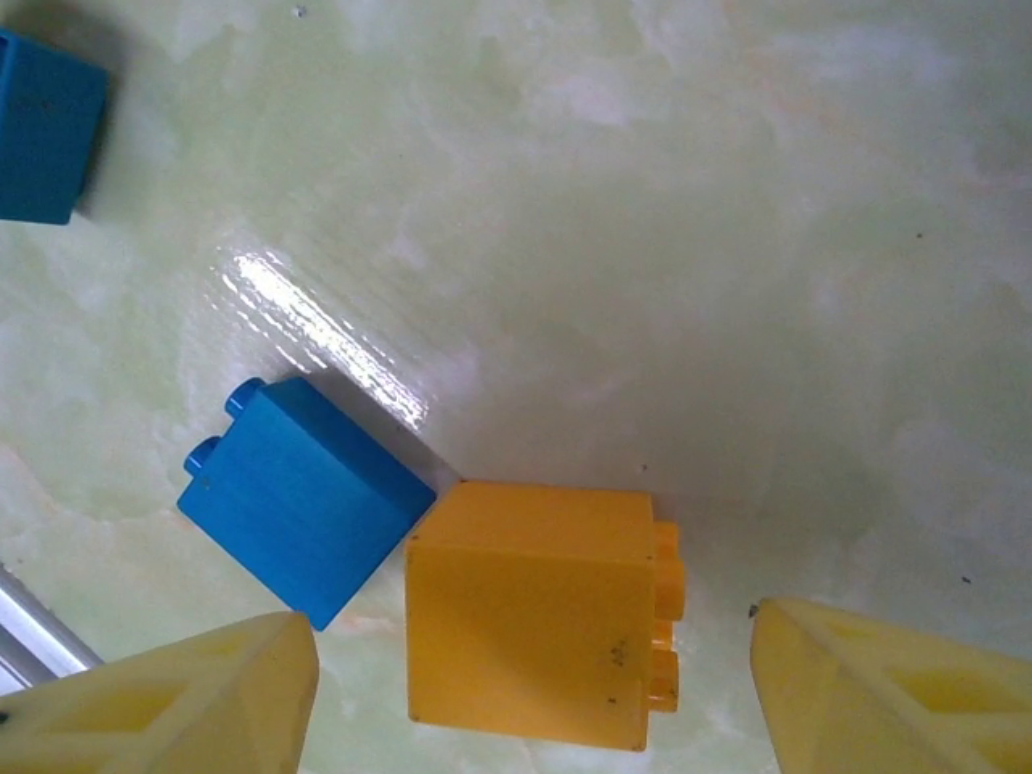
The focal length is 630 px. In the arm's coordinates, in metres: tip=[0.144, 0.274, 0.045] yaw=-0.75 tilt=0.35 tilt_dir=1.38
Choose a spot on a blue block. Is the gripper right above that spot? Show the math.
Blue block: at (303, 492)
Going straight down, the gripper lands at: (535, 626)
Offset right in the image: about -0.046 m
Offset up in the image: about 0.014 m
Image right, in the arm's axes = (cos(yaw), sin(yaw)) = (cos(-0.75), sin(-0.75)) = (0.732, -0.682)
Image up, in the arm's axes = (-sin(yaw), cos(yaw)) = (0.682, 0.732)
Move = offset right * image right + offset up * image up = -0.046 * (0.732, -0.682) + 0.014 * (0.682, 0.732) = (-0.024, 0.042) m
Goal = tip + move = (0.144, 0.274) + (-0.024, 0.042) = (0.120, 0.316) m
Distance to move = sqrt((-0.024)^2 + 0.042^2) = 0.048 m
Lined up (within 0.02 m)? 0.048 >= 0.02, so no
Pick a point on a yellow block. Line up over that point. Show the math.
Yellow block: at (542, 613)
Going straight down, the gripper lands at: (535, 626)
Offset right in the image: about 0.002 m
Offset up in the image: about 0.003 m
Image right, in the arm's axes = (cos(yaw), sin(yaw)) = (cos(-0.75), sin(-0.75)) = (0.732, -0.682)
Image up, in the arm's axes = (-sin(yaw), cos(yaw)) = (0.682, 0.732)
Move = offset right * image right + offset up * image up = 0.002 * (0.732, -0.682) + 0.003 * (0.682, 0.732) = (0.004, 0.001) m
Goal = tip + move = (0.144, 0.274) + (0.004, 0.001) = (0.148, 0.275) m
Distance to move = sqrt(0.004^2 + 0.001^2) = 0.004 m
Lined up already (within 0.02 m)? 0.004 < 0.02, so yes
